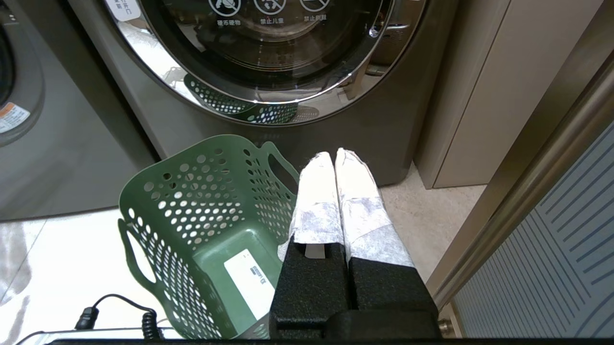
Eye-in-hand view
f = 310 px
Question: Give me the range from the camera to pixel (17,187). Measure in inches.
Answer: 30.9 in

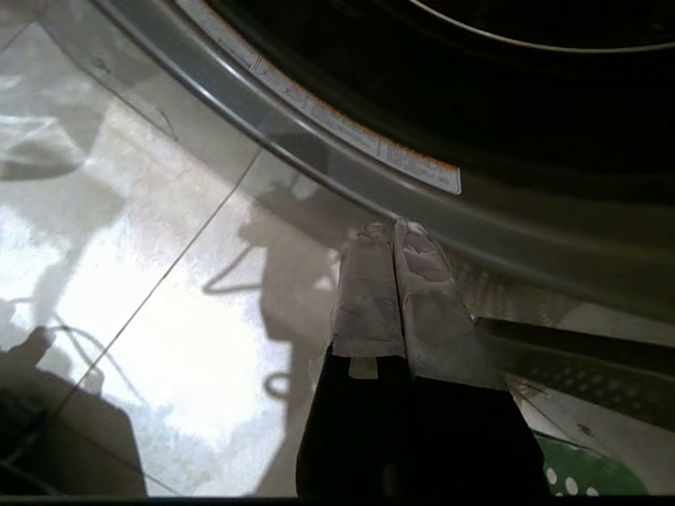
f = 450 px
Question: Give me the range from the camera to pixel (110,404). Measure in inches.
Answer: 22.5 in

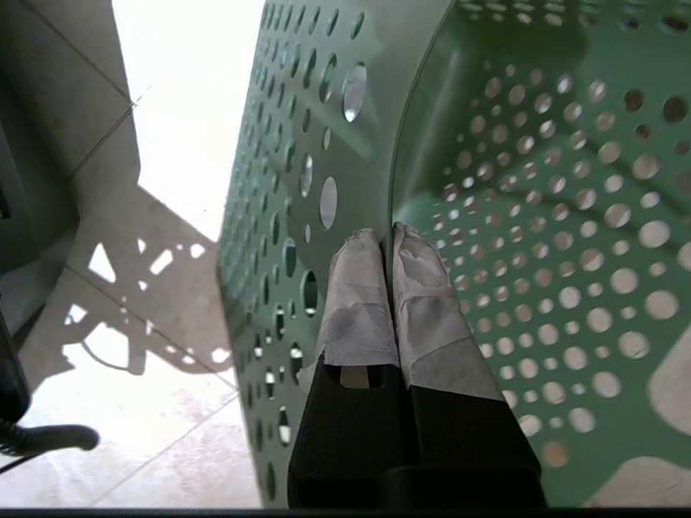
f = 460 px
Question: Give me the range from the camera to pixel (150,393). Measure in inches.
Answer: 25.1 in

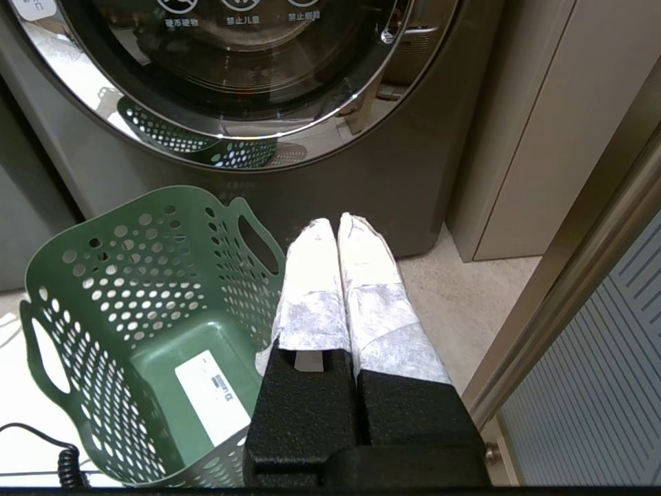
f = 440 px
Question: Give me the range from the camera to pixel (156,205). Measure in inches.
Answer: 25.0 in

